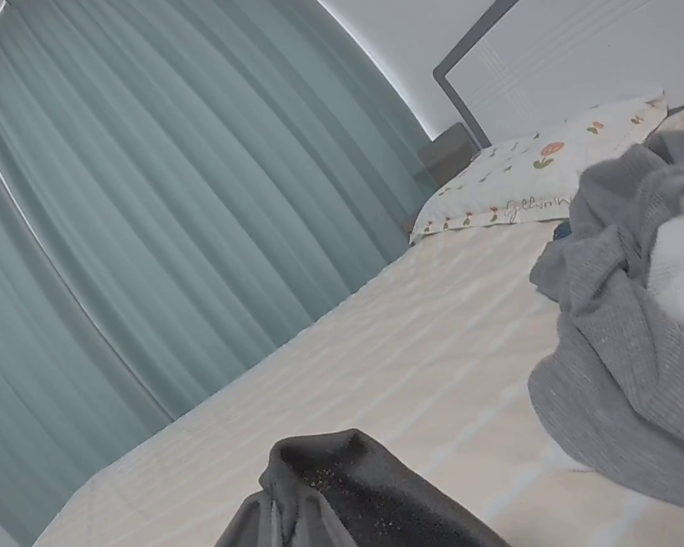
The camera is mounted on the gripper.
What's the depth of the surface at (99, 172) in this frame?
About 1.173 meters.
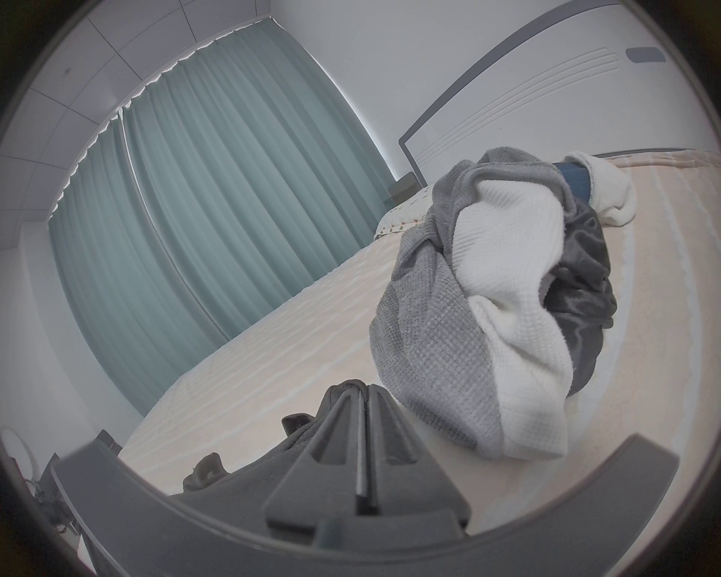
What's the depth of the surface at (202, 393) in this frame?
About 0.429 meters.
